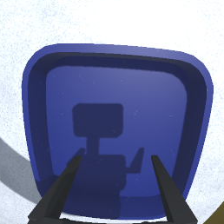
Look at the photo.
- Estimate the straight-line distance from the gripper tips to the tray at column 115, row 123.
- 1.9 inches
